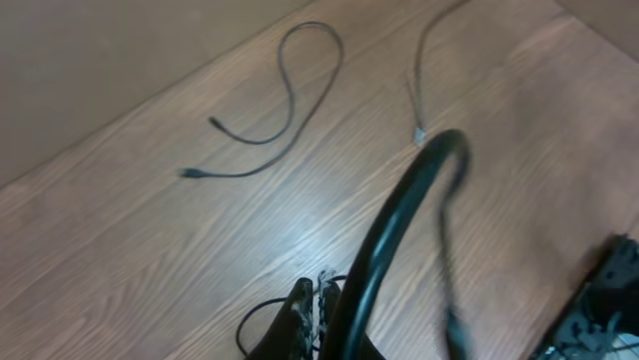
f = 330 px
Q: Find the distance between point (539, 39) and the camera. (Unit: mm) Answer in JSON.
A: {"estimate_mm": 728}
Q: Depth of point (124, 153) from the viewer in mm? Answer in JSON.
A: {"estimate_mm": 556}
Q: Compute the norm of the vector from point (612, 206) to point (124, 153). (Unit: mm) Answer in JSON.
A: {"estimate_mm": 886}
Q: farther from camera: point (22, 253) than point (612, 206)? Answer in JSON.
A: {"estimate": false}
